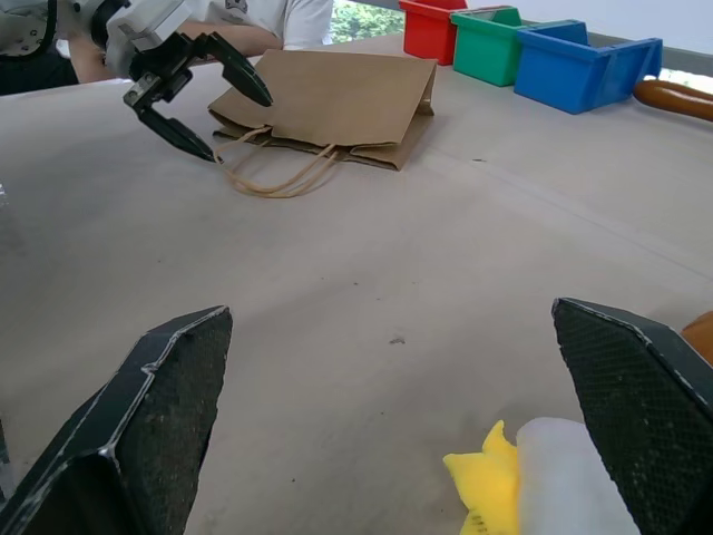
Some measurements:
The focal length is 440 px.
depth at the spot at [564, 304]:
9.9 cm.
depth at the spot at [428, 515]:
16.8 cm.
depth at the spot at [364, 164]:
39.1 cm.
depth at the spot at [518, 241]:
30.4 cm.
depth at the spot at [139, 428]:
6.1 cm.
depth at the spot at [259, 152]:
40.7 cm.
